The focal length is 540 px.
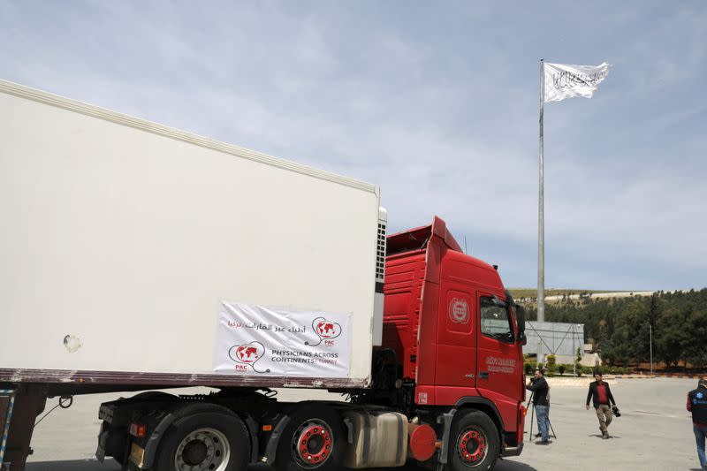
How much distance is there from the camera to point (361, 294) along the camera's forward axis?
708 cm

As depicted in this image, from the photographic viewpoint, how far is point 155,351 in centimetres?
555

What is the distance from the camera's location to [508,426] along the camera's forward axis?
8.52 meters

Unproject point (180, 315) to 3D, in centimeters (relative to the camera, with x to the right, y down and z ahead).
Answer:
(-183, 85, 574)

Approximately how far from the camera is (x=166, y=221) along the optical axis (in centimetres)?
579

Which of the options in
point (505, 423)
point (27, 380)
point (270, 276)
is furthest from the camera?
point (505, 423)

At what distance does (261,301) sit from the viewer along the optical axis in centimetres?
630

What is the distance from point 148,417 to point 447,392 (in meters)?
4.12

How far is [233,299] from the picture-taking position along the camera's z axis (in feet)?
20.0

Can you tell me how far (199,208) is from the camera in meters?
6.01

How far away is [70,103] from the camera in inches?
213

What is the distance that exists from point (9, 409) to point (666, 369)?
269 feet

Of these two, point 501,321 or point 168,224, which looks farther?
point 501,321

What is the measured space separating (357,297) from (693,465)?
7.81 m

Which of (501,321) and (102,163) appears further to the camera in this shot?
(501,321)

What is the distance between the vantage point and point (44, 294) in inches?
199

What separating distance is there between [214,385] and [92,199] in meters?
2.34

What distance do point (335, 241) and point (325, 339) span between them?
48.8 inches

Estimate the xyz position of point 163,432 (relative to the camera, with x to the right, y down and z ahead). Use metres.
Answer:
(-2.00, 2.07, 5.69)

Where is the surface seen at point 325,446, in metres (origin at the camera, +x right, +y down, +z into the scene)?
(-0.35, 2.65, 6.82)

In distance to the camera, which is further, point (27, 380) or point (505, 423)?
point (505, 423)

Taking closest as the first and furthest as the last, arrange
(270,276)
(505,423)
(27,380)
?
(27,380), (270,276), (505,423)

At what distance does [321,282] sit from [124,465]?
303 cm
